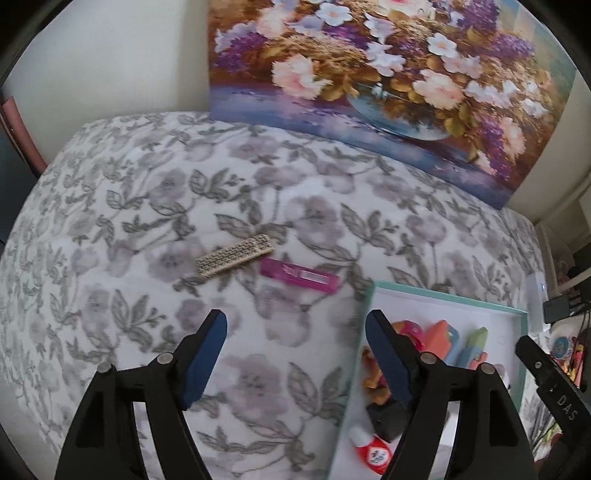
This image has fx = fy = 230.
1. depth of the teal-rimmed white tray located at <441, 297>
211 millimeters
2. What's the as-the-crow-flies distance from the point at <282, 141> to the beige patterned bar located at <235, 255>?
206 millimeters
3. Tell me how far into the scene the magenta bar located at <299, 280> sits, measured from the camera.
224 millimeters
4. Compare the depth of the point at <321, 273> and the point at <403, 222>; which is closer to the camera?
The point at <321, 273>
